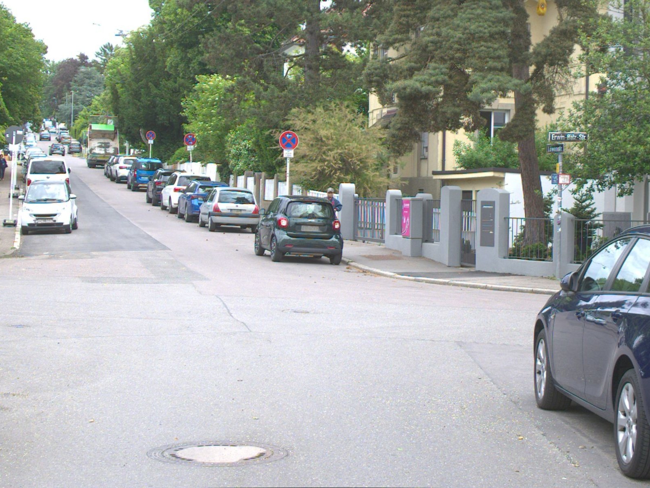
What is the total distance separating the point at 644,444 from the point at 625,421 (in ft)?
1.76

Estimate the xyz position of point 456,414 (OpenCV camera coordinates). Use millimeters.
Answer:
(998, 1285, 10570)

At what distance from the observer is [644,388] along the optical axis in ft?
26.9

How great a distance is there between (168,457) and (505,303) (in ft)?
46.2

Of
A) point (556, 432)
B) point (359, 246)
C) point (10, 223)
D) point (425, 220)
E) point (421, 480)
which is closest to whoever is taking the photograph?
point (421, 480)

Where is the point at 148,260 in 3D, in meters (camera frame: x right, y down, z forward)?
(-3.85, 0.37, 30.35)

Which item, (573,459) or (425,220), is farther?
(425,220)

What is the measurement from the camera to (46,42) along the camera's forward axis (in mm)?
77494

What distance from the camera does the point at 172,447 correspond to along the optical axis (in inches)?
355

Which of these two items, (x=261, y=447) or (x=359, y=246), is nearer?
(x=261, y=447)

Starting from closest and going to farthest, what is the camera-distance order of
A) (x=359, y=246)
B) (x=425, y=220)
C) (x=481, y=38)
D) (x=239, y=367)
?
(x=239, y=367) < (x=481, y=38) < (x=425, y=220) < (x=359, y=246)

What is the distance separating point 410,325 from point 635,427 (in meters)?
9.54

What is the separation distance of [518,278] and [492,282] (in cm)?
115

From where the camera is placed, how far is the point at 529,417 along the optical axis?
10714 millimetres

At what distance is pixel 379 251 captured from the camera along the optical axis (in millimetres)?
35790

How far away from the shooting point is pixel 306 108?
5014cm

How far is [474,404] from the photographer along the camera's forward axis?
1105 cm

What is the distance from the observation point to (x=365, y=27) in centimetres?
4866

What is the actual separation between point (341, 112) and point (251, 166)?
50.7 feet

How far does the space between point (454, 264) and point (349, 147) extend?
1647 centimetres

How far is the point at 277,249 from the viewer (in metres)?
33.8

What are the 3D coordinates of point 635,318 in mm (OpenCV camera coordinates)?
(1898, 452, 8514)

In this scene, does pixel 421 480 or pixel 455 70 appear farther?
pixel 455 70
